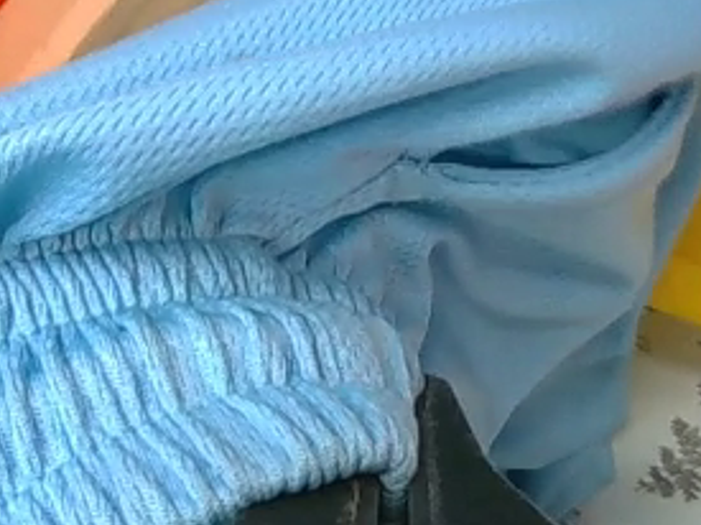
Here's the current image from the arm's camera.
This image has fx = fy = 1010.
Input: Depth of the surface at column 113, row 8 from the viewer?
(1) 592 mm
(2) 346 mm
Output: 2
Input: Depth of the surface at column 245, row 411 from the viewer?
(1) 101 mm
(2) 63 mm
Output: 1
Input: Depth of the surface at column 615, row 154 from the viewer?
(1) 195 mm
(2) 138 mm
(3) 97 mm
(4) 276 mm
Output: 2
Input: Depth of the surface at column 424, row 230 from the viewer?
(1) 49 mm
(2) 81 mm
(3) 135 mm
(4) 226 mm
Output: 3
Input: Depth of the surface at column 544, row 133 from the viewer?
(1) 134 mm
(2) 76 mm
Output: 1
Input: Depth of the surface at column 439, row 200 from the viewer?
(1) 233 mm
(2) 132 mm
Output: 2
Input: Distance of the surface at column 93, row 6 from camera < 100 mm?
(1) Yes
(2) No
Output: 2
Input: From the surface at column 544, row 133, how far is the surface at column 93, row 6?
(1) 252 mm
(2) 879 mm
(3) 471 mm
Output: 1
